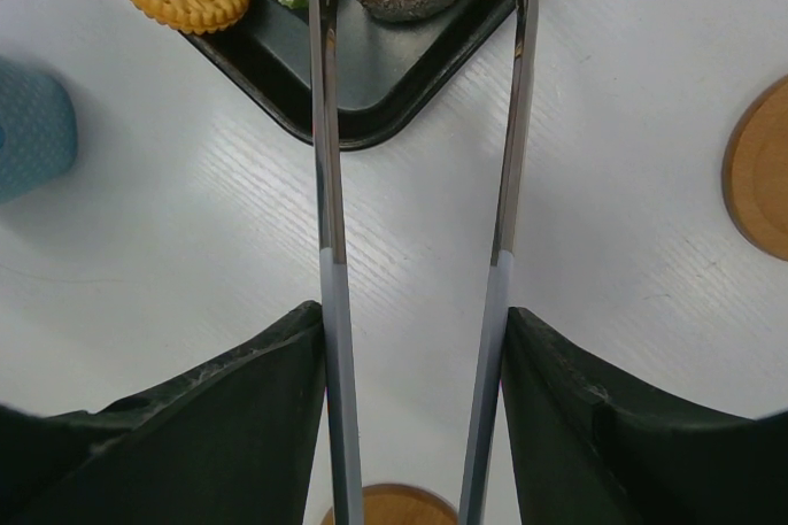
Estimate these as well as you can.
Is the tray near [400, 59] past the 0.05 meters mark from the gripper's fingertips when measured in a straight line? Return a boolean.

true

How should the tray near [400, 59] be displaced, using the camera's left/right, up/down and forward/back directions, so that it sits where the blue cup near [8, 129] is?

left 0.147 meters, down 0.038 meters, back 0.032 meters

